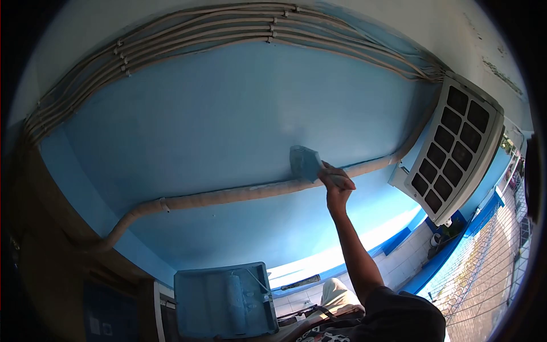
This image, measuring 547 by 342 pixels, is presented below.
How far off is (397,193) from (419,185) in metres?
0.606

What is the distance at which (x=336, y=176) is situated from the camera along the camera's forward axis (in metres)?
0.432

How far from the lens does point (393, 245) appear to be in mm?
2309

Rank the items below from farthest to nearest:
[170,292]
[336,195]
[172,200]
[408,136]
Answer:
1. [170,292]
2. [408,136]
3. [172,200]
4. [336,195]

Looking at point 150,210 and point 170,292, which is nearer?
point 150,210

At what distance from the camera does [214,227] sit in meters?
0.698

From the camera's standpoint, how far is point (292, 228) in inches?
32.51

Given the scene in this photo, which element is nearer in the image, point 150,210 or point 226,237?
point 150,210

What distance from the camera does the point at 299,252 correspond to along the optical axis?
997mm

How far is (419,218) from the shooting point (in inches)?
72.73

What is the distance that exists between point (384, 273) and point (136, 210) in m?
3.362

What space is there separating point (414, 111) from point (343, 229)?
1.998ft

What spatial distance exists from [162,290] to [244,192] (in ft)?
2.270

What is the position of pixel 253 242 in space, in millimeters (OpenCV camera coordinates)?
(-86, 320, 828)

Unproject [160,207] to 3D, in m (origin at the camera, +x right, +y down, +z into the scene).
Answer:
(-0.347, 0.092, 0.467)

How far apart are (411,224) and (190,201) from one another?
286.0 centimetres

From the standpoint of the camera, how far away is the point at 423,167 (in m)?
0.493

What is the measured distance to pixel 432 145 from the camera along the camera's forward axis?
437mm

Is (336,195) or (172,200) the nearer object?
(336,195)

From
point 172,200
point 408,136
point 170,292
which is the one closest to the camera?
point 172,200

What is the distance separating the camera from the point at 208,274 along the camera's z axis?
603mm

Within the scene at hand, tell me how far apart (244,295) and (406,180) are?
2.647 feet

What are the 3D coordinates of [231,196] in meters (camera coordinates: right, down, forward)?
(-0.120, 0.054, 0.517)
